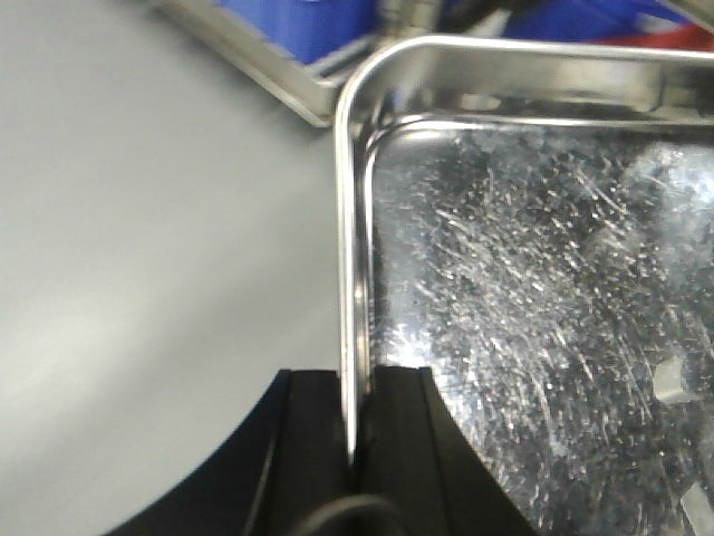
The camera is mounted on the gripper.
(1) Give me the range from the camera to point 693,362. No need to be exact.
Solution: about 7 inches
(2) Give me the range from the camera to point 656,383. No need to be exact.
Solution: about 6 inches
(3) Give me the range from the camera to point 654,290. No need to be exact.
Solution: about 6 inches
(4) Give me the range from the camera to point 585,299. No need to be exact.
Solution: about 6 inches
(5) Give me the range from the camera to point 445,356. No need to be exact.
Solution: about 6 inches
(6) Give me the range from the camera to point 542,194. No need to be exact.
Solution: about 6 inches
